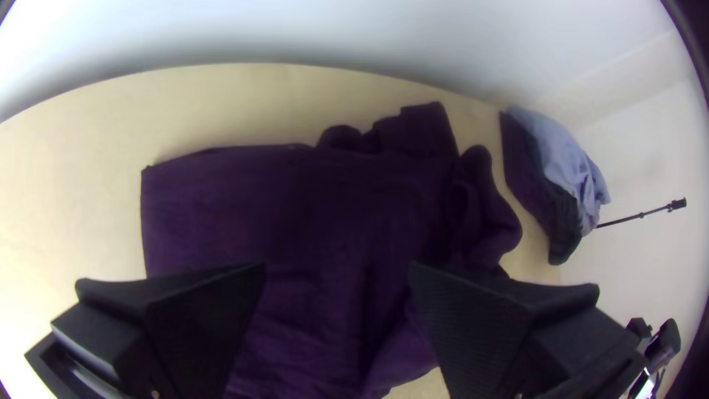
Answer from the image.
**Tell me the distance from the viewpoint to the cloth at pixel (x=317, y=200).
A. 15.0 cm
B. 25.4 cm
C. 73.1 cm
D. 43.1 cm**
A

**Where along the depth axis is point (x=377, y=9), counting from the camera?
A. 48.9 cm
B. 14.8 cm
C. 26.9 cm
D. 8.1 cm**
C

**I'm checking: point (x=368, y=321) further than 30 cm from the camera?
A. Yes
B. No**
B

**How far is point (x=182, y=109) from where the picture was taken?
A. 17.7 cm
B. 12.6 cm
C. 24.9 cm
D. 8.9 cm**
A

